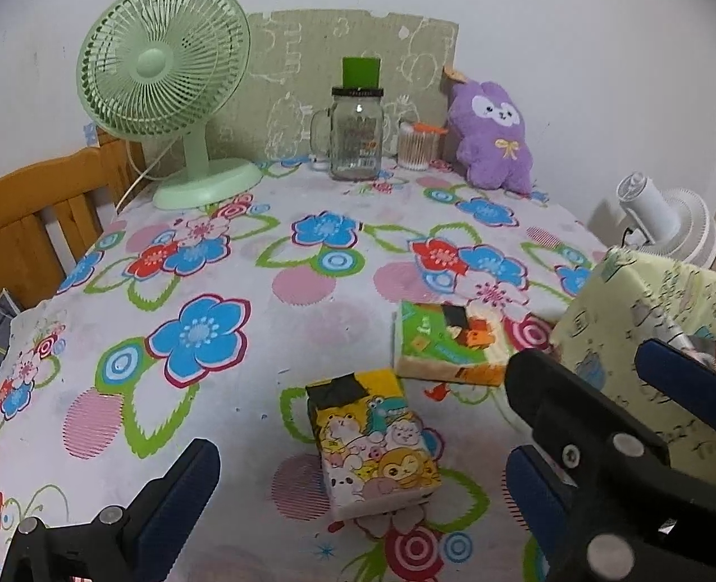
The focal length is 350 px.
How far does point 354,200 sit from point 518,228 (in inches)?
8.40

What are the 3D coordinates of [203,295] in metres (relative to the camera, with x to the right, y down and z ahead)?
(-0.133, 0.001, 0.279)

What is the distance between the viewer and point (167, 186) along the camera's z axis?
455 millimetres

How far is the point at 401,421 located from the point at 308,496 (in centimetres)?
6.3

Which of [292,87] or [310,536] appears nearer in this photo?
[310,536]

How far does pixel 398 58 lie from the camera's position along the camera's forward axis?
1.668ft

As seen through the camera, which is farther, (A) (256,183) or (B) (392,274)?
(A) (256,183)

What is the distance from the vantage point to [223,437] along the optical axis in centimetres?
17.7

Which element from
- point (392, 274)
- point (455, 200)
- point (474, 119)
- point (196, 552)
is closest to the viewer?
point (196, 552)

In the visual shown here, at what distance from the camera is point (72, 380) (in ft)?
0.651

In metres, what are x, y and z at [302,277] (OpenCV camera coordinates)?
(-0.048, -0.012, 0.301)

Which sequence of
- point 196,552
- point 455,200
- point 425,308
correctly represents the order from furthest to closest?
point 455,200
point 425,308
point 196,552

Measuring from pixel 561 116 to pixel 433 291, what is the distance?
610mm

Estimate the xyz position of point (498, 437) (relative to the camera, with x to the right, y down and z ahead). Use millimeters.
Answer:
(85, 85, 181)

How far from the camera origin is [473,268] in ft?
1.062

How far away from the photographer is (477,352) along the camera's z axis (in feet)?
0.682

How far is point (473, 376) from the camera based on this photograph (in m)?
0.205

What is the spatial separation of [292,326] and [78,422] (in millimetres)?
179

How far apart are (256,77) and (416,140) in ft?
0.968

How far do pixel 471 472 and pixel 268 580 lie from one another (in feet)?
0.401

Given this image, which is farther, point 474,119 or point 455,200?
point 474,119

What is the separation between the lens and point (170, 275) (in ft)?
1.001

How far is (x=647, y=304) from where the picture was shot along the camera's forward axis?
136mm
